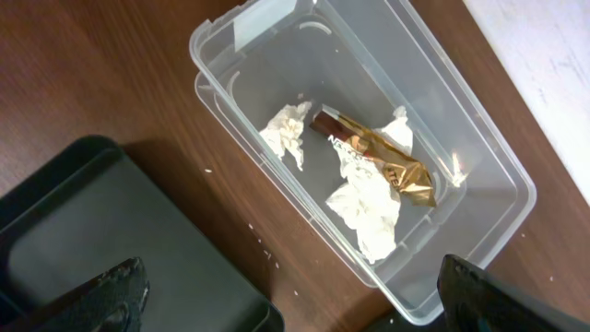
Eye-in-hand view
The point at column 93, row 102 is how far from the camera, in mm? approx. 305 mm
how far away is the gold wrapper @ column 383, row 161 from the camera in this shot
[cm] approx. 32.6 cm
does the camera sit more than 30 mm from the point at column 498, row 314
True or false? true
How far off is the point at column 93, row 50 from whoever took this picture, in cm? approx. 30.7 cm
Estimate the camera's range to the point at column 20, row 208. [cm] approx. 28.1 cm
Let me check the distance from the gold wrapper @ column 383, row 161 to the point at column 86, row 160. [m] approx. 0.305 m
